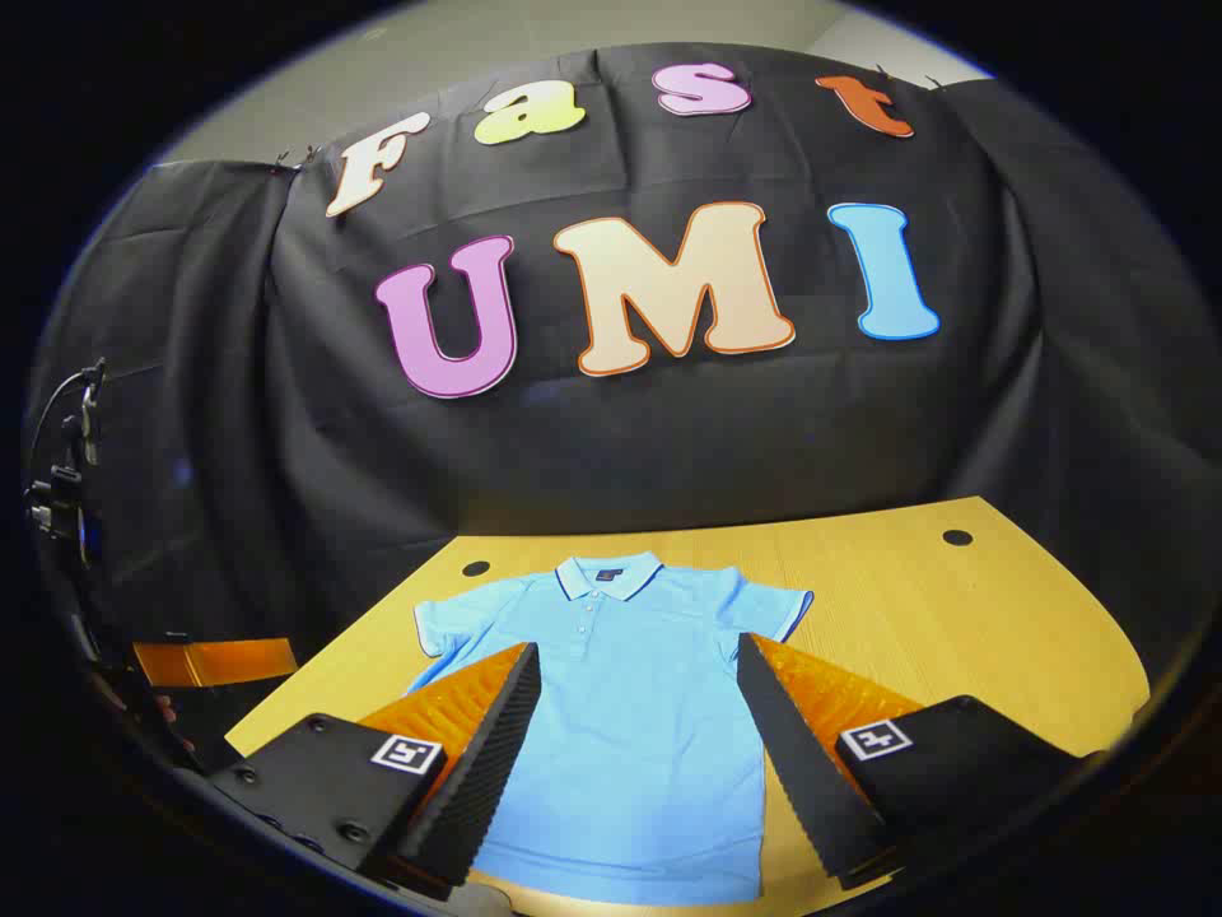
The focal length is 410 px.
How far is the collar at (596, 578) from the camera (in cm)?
64.5
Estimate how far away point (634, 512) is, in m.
0.743
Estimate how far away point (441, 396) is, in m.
0.672
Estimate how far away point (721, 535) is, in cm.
68.3
